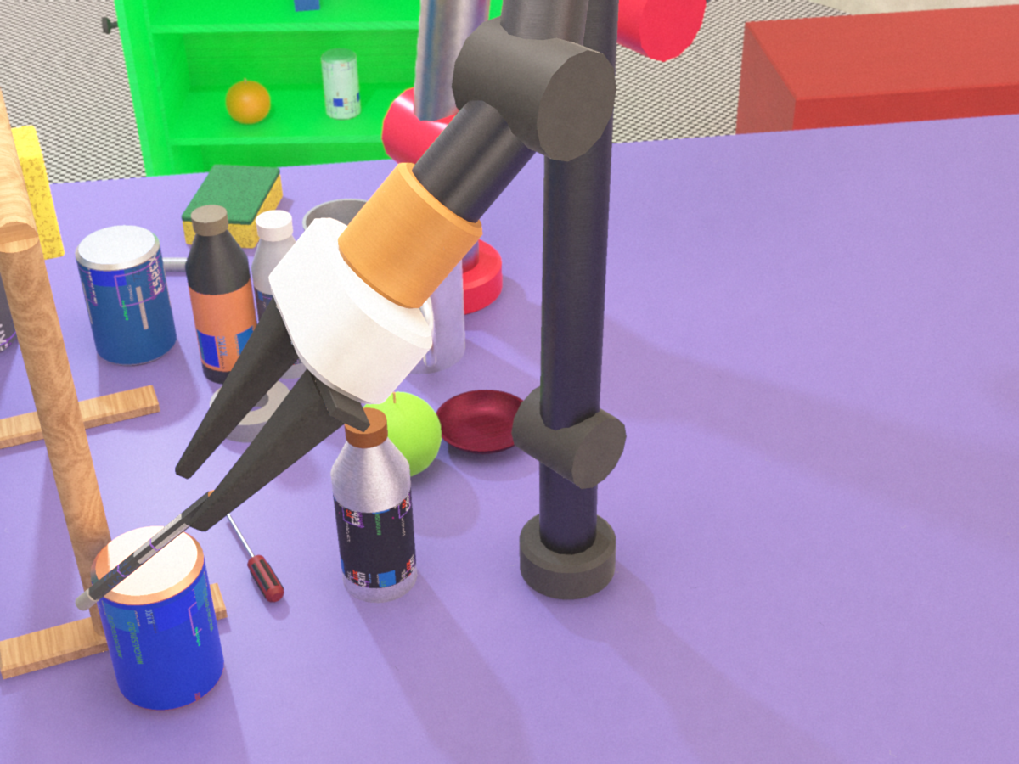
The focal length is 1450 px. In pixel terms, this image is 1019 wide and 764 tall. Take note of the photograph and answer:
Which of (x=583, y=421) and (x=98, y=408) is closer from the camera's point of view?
(x=583, y=421)

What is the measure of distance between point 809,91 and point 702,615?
189.5cm

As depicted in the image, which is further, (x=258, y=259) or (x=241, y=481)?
(x=258, y=259)

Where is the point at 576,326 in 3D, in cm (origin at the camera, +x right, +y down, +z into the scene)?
(4.4, -3.6, 94.8)

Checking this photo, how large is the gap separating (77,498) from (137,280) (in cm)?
35.9

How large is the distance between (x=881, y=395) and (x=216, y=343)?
586mm

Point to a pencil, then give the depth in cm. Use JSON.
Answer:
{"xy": [139, 556], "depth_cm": 79.8}

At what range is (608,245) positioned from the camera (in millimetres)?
1486

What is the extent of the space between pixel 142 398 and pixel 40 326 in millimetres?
391

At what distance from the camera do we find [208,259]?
123.2 cm

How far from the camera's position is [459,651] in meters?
1.04

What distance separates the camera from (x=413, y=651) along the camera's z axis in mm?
1038

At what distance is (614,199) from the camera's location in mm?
1565

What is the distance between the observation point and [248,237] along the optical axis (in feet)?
4.86

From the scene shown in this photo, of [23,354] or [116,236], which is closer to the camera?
[23,354]

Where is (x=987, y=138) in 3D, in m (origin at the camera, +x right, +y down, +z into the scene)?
(0.548, -0.279, 1.665)

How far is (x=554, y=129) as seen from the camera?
2.272 ft

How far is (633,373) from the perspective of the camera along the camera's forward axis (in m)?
1.31
